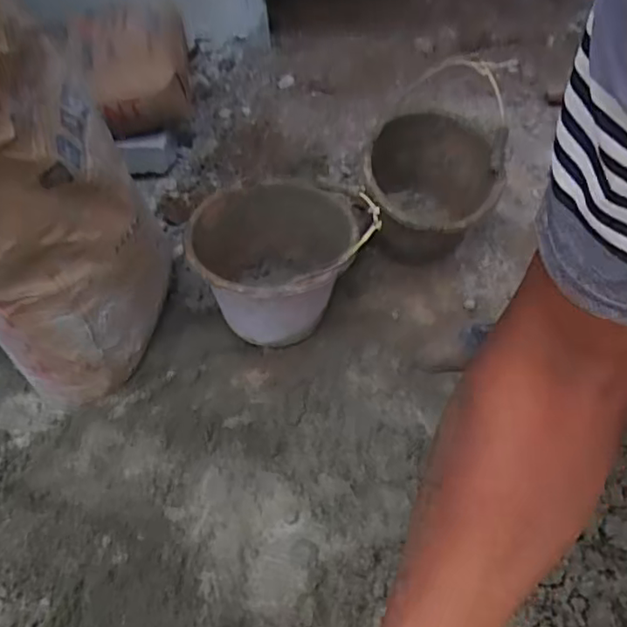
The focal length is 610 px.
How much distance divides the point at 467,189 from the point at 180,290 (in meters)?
0.605

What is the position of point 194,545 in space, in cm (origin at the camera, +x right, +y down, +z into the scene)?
(-17.6, 34.2, 90.7)

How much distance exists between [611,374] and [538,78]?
1.527 metres

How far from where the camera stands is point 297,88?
1.558m

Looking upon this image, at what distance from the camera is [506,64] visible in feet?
5.473

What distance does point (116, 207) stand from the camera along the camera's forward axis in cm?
82.9

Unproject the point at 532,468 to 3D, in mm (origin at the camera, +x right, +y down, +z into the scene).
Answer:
(112, 80, 316)

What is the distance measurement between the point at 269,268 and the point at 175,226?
0.825ft

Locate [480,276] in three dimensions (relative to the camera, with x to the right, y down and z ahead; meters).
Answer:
(0.321, -0.071, 1.181)

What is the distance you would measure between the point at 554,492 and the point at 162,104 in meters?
1.261

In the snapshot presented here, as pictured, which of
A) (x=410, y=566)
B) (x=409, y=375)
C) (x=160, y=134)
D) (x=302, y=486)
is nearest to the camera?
(x=410, y=566)

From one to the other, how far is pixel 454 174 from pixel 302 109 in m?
0.471

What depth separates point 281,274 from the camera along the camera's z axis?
116.9 centimetres

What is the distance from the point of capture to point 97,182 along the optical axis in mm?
780

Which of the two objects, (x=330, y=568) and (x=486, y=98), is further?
(x=486, y=98)

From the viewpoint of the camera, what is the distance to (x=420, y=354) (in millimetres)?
1061

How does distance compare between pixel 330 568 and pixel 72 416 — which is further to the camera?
pixel 72 416

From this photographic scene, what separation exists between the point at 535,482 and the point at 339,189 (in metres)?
0.799

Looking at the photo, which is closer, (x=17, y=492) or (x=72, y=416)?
(x=17, y=492)

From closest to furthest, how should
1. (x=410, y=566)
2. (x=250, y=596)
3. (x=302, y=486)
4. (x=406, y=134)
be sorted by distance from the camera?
(x=410, y=566) → (x=250, y=596) → (x=302, y=486) → (x=406, y=134)

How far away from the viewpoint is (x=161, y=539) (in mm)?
896

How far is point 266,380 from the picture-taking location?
42.44 inches

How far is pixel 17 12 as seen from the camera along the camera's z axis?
0.718 metres
